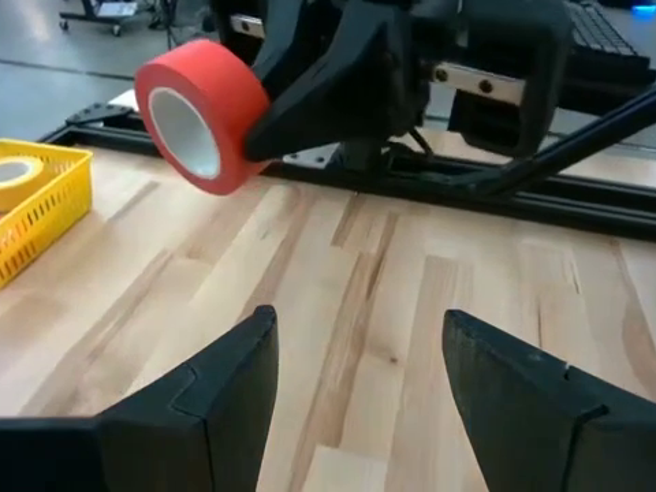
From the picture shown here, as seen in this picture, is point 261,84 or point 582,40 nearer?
point 261,84

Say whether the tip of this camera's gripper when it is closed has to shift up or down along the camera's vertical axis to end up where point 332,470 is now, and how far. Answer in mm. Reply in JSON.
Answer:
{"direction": "down", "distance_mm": 109}

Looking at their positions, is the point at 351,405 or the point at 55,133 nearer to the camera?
the point at 351,405

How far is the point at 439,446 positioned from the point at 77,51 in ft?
13.006

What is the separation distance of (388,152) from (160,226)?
248mm

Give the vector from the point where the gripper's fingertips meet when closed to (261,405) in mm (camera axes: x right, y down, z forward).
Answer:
(-22, 11, -23)

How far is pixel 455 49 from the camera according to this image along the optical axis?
18.2cm

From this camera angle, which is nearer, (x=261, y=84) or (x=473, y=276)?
(x=261, y=84)

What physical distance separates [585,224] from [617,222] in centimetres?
2.7

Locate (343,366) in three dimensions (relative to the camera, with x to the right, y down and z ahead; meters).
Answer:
(0.011, 0.084, 0.308)

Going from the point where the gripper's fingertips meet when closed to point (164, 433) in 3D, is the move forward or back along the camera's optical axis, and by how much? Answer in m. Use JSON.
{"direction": "back", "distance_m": 0.061}

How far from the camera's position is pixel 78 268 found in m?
0.376

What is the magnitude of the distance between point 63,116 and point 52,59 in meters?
1.032

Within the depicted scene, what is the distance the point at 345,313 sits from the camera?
1.138ft

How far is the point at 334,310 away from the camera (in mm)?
348

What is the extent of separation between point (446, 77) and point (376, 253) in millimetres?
229

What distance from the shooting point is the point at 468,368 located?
0.297 feet

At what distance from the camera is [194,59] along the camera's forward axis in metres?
0.162

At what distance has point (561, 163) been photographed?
16.12 inches

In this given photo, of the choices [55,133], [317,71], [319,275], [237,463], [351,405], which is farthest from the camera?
[55,133]

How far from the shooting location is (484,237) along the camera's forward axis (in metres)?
0.428

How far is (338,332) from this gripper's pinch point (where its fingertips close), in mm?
227

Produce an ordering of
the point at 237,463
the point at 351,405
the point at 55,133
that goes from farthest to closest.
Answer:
the point at 55,133, the point at 351,405, the point at 237,463

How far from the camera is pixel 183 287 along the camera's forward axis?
36.3cm

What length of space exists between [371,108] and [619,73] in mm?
557

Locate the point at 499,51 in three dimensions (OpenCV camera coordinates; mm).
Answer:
(67, -76, 173)

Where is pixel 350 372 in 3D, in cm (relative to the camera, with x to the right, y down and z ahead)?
(1.5, 8.7, 30.5)
